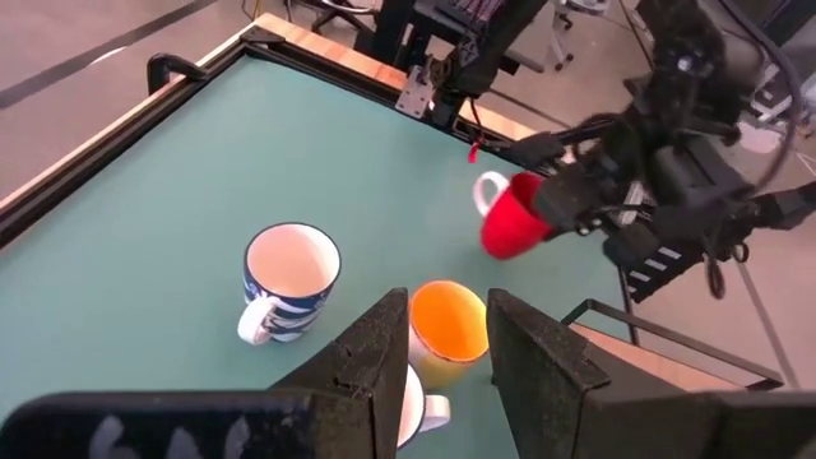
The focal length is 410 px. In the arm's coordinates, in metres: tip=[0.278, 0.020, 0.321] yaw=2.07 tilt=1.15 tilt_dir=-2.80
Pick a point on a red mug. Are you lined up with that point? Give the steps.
Red mug: at (513, 218)
Where the gripper would land if lowered straight down: below the picture
Offset right in the picture ≈ 0.193 m
Offset up in the picture ≈ 0.306 m
Picture right, in the arm's axes = (cos(yaw), sin(yaw)) = (cos(2.07), sin(2.07)) = (-0.479, 0.878)
Picture up, in the arm's axes = (-sin(yaw), cos(yaw)) = (-0.878, -0.479)
Move = offset right × picture right + offset up × picture up = 0.193 × (-0.479, 0.878) + 0.306 × (-0.878, -0.479) = (-0.361, 0.023) m
New position = tip + move = (0.278, 0.020) + (-0.361, 0.023) = (-0.083, 0.043) m
Length of the move = √((-0.361)² + 0.023²) = 0.362 m
Lined up (within 0.02 m)? 0.362 ≥ 0.02, so no
